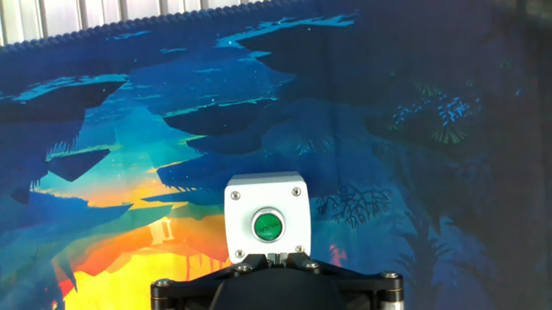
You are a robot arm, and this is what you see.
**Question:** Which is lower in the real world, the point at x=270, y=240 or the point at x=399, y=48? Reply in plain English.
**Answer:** The point at x=399, y=48 is lower.

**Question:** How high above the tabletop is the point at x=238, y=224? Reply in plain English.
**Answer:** It's 0.074 m up.

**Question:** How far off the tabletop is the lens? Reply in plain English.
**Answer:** It's 0.401 m up.

